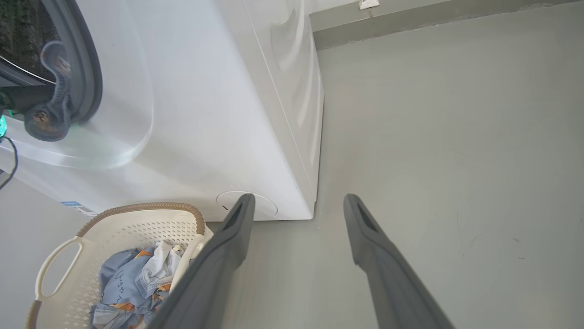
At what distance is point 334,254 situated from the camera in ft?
1.238

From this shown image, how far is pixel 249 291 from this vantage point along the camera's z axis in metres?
0.382

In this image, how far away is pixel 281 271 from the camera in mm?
387

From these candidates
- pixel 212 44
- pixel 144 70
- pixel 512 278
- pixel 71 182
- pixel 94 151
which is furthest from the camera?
pixel 71 182

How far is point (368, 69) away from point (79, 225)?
0.960 metres

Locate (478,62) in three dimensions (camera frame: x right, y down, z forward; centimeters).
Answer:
(48.2, -25.7, 55.7)

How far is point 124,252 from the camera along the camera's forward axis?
1.447ft

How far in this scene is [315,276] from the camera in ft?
1.196

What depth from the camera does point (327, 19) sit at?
0.829 meters

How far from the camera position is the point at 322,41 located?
823 mm

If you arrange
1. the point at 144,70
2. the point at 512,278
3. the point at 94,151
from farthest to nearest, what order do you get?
1. the point at 94,151
2. the point at 512,278
3. the point at 144,70

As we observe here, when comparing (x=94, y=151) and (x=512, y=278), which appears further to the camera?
(x=94, y=151)

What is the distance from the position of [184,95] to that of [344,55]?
710mm

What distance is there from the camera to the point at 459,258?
0.319 metres

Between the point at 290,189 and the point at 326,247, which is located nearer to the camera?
the point at 290,189

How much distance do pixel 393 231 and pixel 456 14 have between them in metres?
0.766

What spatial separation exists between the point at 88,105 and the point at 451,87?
0.701 meters

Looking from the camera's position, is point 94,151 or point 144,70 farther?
point 94,151

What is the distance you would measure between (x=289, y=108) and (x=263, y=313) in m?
0.323

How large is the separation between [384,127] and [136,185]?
0.519 m

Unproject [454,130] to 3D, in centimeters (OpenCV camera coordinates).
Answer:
(33.7, -6.6, 45.6)

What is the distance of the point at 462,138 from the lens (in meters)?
0.440

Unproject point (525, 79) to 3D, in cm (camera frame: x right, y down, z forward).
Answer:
(53.2, -18.9, 48.0)
